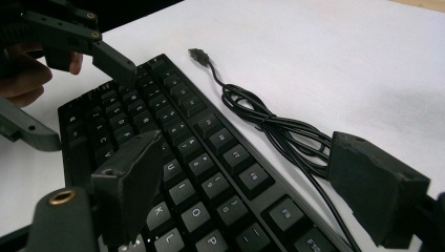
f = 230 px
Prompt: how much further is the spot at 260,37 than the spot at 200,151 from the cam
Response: 126 millimeters

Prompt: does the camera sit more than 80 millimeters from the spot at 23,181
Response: Yes

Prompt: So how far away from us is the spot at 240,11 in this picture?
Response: 345 millimeters

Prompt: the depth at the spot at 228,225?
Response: 122 millimeters

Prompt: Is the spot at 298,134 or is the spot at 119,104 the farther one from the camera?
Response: The spot at 119,104

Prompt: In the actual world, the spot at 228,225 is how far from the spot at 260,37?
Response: 238 millimeters

